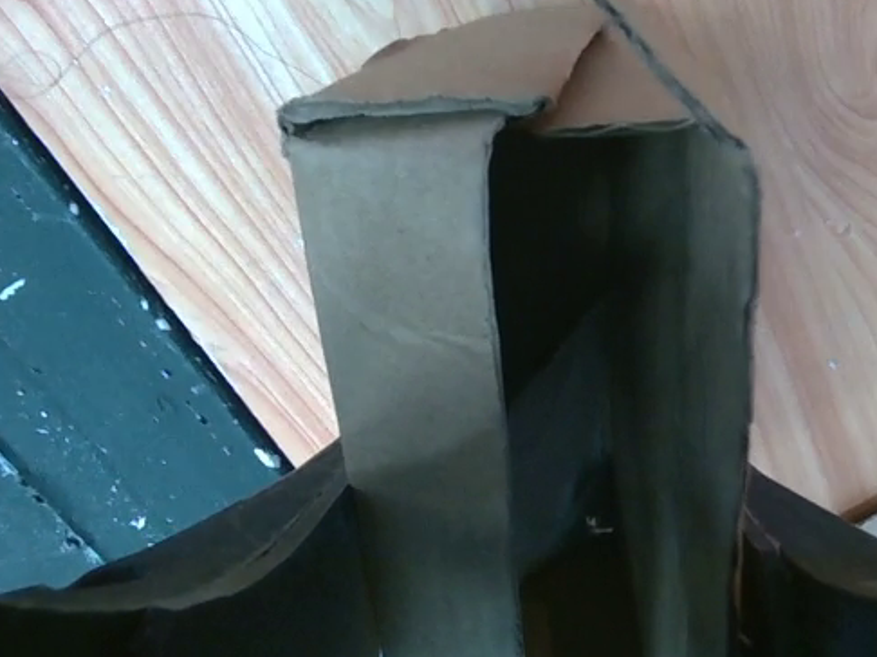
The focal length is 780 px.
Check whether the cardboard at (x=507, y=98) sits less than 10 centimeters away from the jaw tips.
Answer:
Yes.
